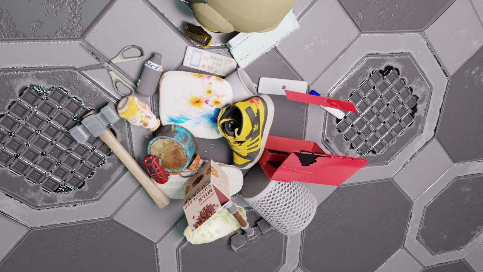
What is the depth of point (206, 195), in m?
0.835
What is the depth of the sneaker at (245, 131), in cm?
89.1
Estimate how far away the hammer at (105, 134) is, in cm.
90.9
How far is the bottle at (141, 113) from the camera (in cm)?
87.4
